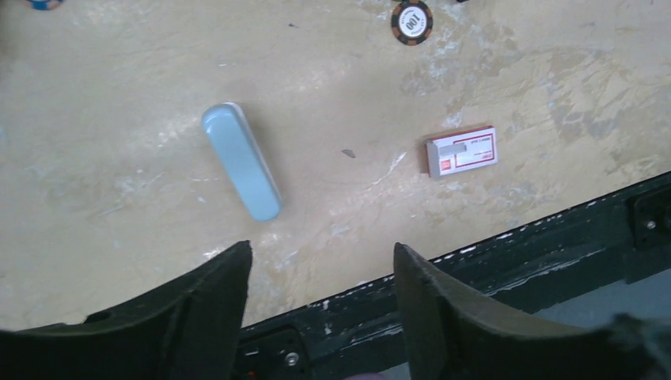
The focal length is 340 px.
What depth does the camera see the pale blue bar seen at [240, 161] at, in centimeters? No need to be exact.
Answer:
Around 27 cm.
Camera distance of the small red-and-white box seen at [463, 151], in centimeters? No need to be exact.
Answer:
Around 34 cm.
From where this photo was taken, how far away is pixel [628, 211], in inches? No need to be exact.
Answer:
Around 16 in.
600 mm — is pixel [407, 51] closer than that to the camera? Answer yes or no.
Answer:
Yes.
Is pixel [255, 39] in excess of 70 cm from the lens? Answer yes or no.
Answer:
No.
